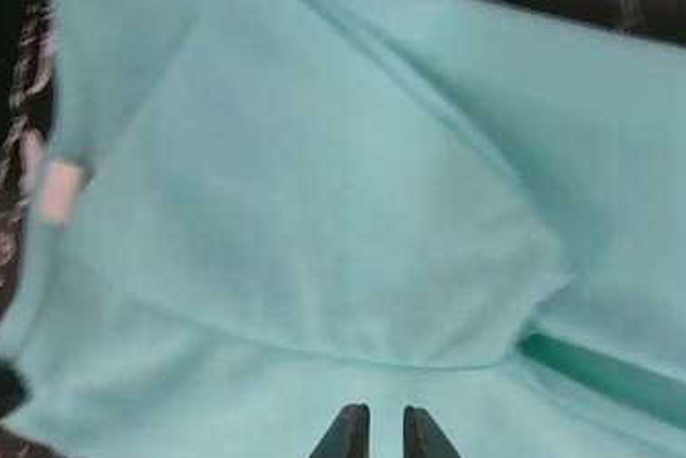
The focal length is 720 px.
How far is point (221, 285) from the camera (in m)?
0.266
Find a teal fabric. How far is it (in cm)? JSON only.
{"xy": [663, 276], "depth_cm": 23.9}
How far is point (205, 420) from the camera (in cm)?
27.9
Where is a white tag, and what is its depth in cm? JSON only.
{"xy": [62, 183], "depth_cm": 28.6}
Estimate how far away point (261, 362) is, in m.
0.267
